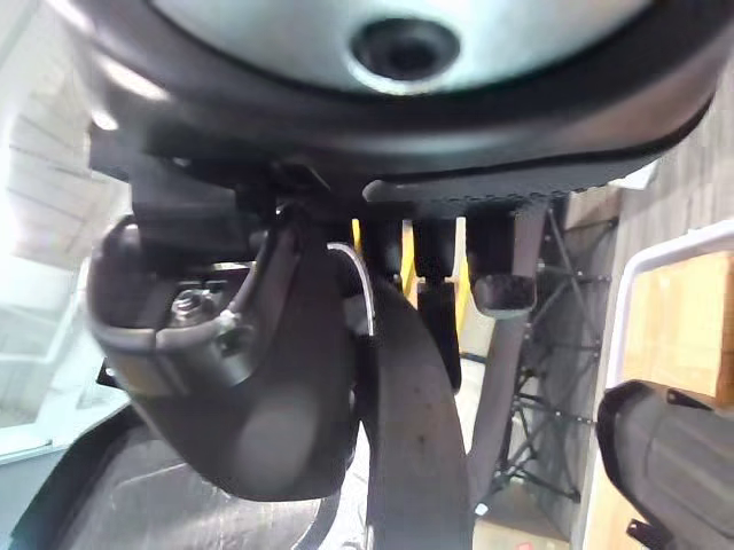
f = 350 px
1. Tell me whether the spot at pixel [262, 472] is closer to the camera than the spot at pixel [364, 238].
Yes
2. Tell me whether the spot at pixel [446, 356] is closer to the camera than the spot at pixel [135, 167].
No
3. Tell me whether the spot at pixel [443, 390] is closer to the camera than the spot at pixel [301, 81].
No
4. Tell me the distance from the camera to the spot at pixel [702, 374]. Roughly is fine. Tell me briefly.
Close to 31 cm.
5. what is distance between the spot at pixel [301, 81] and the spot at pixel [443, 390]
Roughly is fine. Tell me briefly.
Looks like 7 cm.
